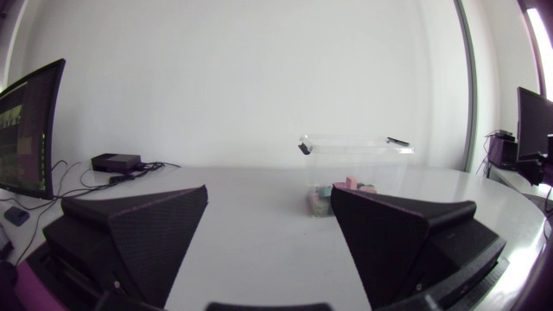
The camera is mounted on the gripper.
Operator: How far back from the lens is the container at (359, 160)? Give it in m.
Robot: 0.393m
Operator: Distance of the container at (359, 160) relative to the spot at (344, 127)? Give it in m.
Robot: 0.451m
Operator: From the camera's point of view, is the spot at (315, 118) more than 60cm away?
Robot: yes
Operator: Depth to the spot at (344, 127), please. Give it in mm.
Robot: 811mm
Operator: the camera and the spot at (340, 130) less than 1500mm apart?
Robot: yes
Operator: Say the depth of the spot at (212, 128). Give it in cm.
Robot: 78.4cm
